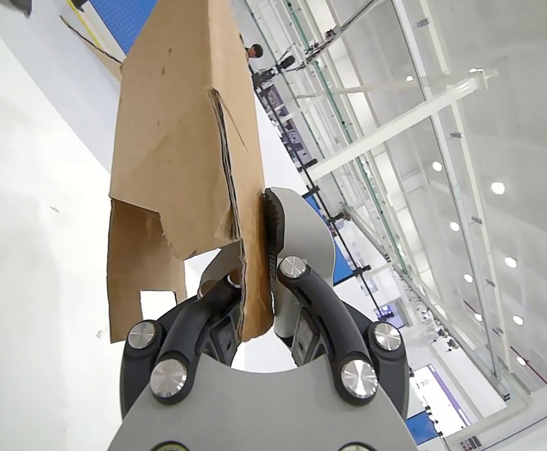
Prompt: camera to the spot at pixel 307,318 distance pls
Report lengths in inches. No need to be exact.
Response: 3

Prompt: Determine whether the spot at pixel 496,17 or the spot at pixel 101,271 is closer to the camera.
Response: spot at pixel 101,271

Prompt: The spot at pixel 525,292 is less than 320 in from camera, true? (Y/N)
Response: Y

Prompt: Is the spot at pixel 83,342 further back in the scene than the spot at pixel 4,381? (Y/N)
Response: Y

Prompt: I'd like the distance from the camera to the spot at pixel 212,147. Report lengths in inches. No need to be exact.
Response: 3

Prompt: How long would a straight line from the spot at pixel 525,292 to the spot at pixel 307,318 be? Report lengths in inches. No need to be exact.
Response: 285

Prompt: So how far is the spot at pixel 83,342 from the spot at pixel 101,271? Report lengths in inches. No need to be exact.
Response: 4

